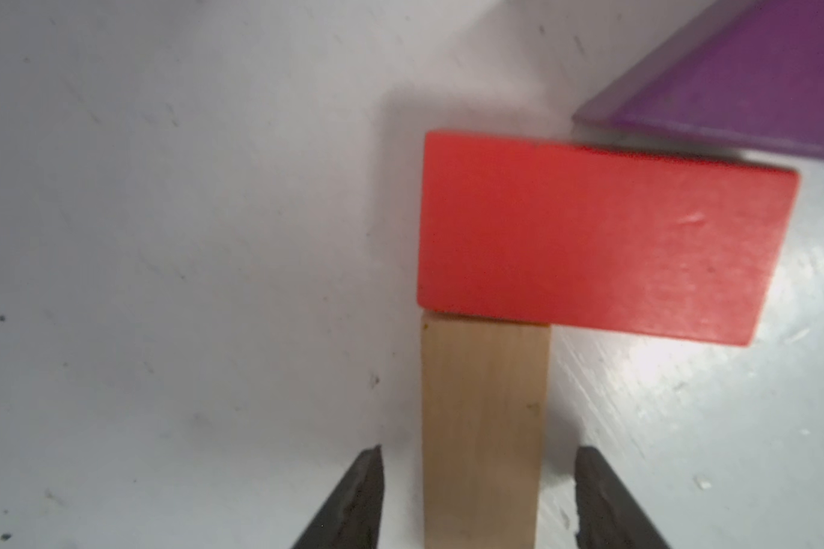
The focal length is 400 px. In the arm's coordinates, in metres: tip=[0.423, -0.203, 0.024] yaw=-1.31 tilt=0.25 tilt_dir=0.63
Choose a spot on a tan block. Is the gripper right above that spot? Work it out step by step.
Tan block: pixel (482, 435)
Going straight down, the gripper lands at: (448, 448)
Gap right in the image ≈ 0.008 m
Gap up in the image ≈ 0.012 m
Image right, in the arm's axes = (cos(yaw), sin(yaw)) = (cos(-1.31), sin(-1.31)) = (0.258, -0.966)
Image up, in the arm's axes = (-sin(yaw), cos(yaw)) = (0.966, 0.258)
Move = gap right · image right + gap up · image up = 0.008 · (0.258, -0.966) + 0.012 · (0.966, 0.258) = (0.014, -0.005) m
Target = tip + move = (0.423, -0.203) + (0.014, -0.005) = (0.437, -0.208) m
Distance to move = √(0.014² + (-0.005)²) = 0.015 m
Lined up (within 0.02 m)? 0.015 < 0.02, so yes
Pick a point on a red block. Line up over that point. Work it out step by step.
Red block: pixel (596, 237)
Going straight down, the gripper lands at: (448, 448)
Gap right in the image ≈ 0.027 m
Gap up in the image ≈ 0.053 m
Image right, in the arm's axes = (cos(yaw), sin(yaw)) = (cos(-1.31), sin(-1.31)) = (0.258, -0.966)
Image up, in the arm's axes = (-sin(yaw), cos(yaw)) = (0.966, 0.258)
Move = gap right · image right + gap up · image up = 0.027 · (0.258, -0.966) + 0.053 · (0.966, 0.258) = (0.058, -0.012) m
Target = tip + move = (0.423, -0.203) + (0.058, -0.012) = (0.481, -0.215) m
Distance to move = √(0.058² + (-0.012)²) = 0.059 m
Lined up before moving (within 0.02 m)? 0.059 ≥ 0.02, so no
